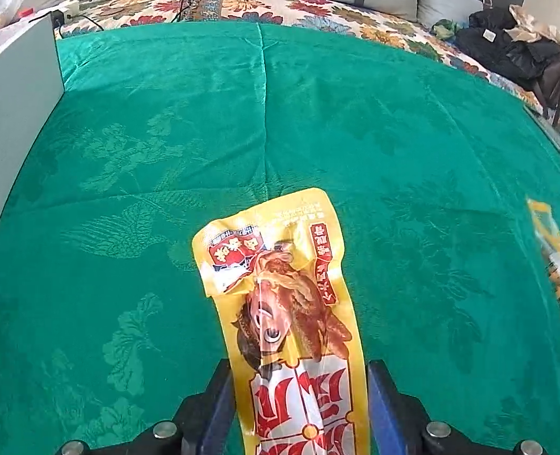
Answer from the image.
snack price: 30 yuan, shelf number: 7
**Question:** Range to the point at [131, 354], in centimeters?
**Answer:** 14.3 cm.

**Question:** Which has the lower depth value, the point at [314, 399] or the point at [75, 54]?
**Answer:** The point at [314, 399].

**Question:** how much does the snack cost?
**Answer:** 30 yuan

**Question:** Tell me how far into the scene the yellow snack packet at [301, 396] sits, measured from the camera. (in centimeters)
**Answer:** 9.7 cm.

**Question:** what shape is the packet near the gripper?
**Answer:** it's a long, flat, roughly rectangular pouch.

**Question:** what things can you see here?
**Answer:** snack packets, a green cloth, gripper fingers, floral fabric, a dark bundle, a white box-like thing

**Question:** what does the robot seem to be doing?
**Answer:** picking up or placing a snack packet

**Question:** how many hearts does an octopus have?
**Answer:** an octopus has three hearts.

